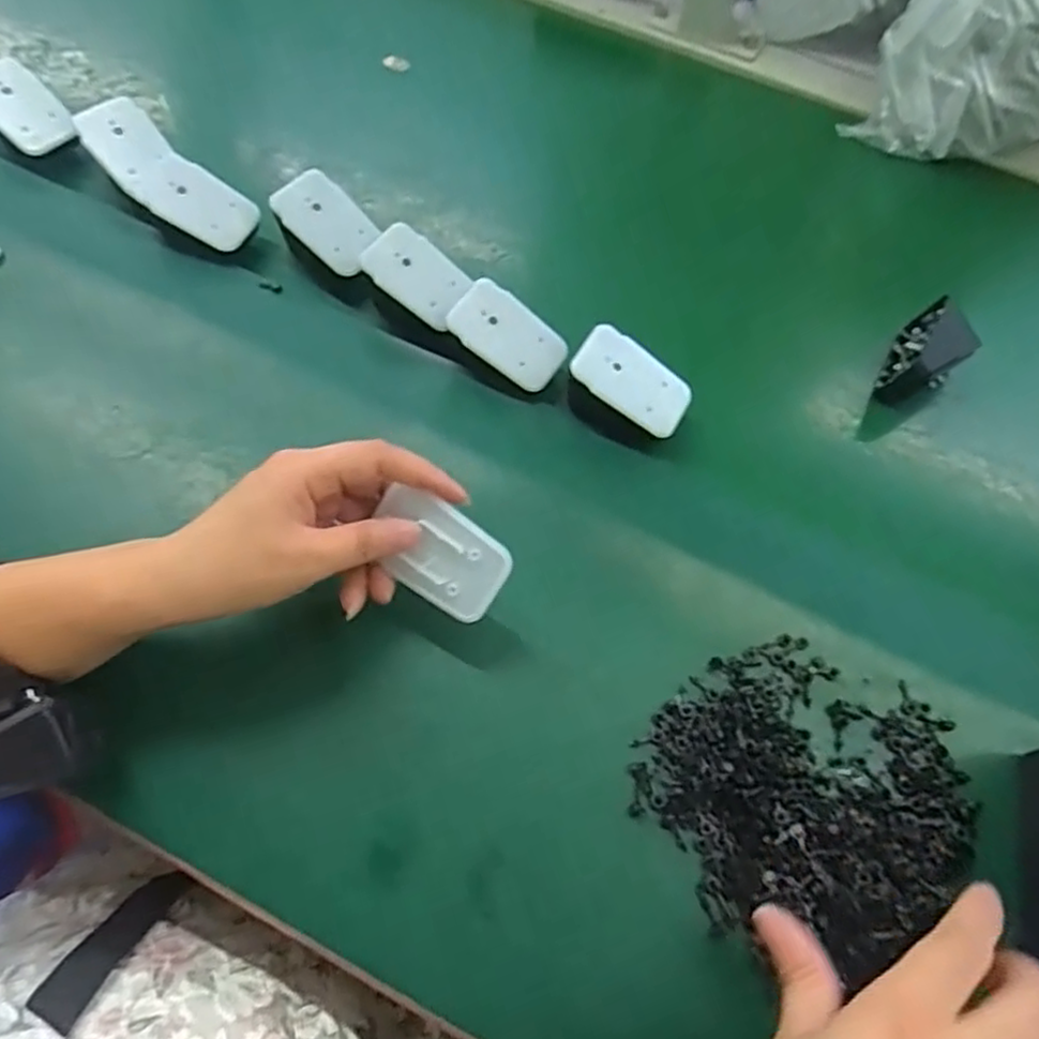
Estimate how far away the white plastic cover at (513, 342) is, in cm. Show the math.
Endpoints: (459, 299), (555, 374)
Physical size ≈ 7.3 cm
Apparent size = √((555 - 459)² + (374 - 299)²) = 122 px
Focal length ≈ 760 px
Depth = focal length · physical size / apparent size = 760 · 7.3 / 122 = 45.5 cm
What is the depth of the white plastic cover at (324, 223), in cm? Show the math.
Endpoints: (274, 192), (361, 271)
Physical size ≈ 7.5 cm
Apparent size = √((361 - 274)² + (271 - 192)²) = 118 px
Depth = focal length · physical size / apparent size = 760 · 7.5 / 118 = 48.3 cm
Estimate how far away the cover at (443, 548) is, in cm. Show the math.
Endpoints: (375, 509), (500, 590)
Physical size ≈ 7.0 cm
Apparent size = √((500 - 375)² + (590 - 509)²) = 149 px
Depth = focal length · physical size / apparent size = 760 · 7.0 / 149 = 35.7 cm
